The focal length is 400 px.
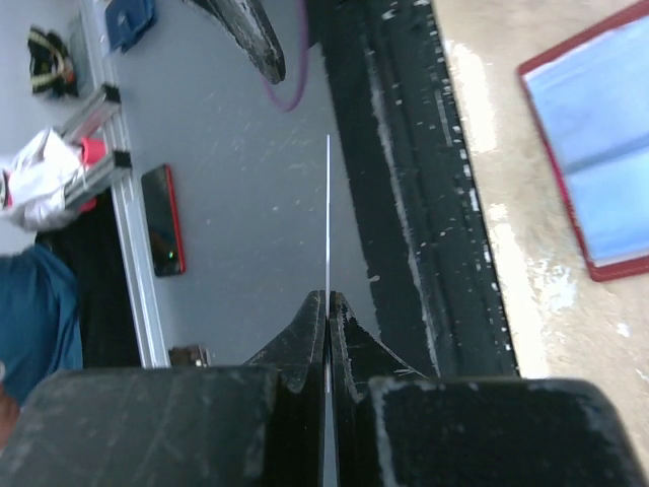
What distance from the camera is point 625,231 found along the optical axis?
0.793ft

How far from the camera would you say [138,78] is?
1.945 feet

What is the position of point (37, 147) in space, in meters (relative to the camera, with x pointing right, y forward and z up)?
(-0.537, 0.716, 0.185)

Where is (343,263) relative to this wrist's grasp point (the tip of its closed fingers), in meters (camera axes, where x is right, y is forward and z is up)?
(0.012, 0.236, 0.005)

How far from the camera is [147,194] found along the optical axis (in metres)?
0.585

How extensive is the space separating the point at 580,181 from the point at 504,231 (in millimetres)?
61

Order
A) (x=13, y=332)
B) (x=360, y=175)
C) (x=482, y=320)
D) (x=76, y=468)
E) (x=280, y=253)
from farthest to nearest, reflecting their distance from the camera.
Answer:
(x=13, y=332), (x=280, y=253), (x=360, y=175), (x=482, y=320), (x=76, y=468)

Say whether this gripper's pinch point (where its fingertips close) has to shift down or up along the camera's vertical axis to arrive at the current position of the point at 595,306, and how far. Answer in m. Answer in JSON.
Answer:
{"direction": "down", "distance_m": 0.021}

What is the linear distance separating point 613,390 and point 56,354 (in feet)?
3.229

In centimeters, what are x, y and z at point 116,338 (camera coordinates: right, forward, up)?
(-47.4, 86.7, -19.4)

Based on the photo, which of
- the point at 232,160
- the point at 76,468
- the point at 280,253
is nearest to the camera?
the point at 76,468

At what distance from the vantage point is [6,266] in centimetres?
86.1

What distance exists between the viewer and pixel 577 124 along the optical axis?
260 millimetres

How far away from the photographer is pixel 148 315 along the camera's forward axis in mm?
627

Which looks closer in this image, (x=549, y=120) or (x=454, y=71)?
(x=549, y=120)

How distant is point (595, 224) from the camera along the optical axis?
25.2 cm

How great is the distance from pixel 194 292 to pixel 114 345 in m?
0.457

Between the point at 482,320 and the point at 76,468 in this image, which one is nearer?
the point at 76,468

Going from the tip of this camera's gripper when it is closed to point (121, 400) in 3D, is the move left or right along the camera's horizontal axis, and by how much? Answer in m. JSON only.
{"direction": "left", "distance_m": 0.016}

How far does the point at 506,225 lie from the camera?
0.297 m

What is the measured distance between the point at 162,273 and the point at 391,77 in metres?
0.420

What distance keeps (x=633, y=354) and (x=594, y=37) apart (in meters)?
0.206

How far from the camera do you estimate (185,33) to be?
1.686 ft

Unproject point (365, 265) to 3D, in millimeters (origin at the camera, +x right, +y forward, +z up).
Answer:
(30, 370, -14)

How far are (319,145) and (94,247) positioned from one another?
2.359 ft

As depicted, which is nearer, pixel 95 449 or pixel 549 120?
pixel 95 449

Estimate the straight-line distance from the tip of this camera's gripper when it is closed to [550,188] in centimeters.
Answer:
20.9
